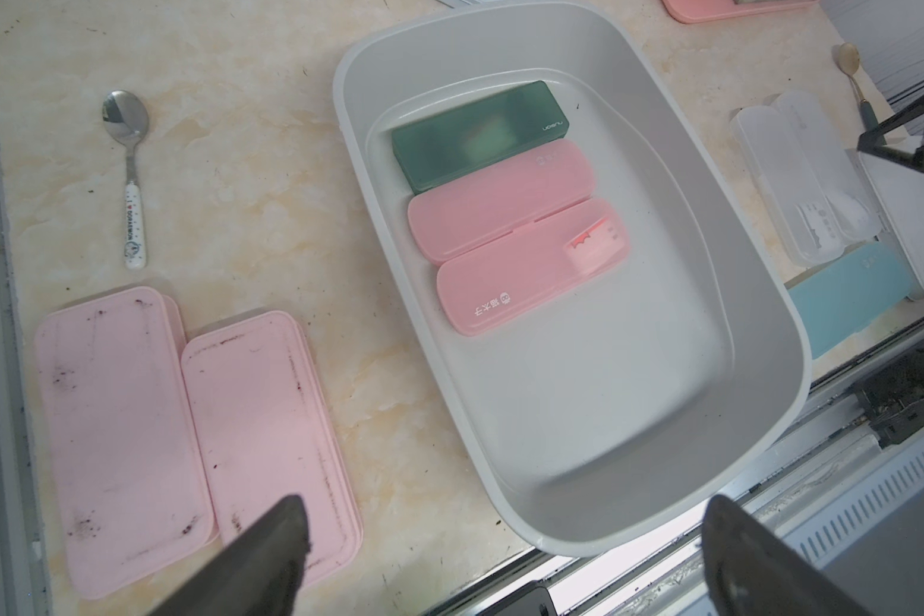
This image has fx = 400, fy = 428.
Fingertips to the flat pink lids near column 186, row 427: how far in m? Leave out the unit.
0.322

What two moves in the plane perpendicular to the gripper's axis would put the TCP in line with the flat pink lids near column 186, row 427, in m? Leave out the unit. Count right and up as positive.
[-0.235, -0.146]

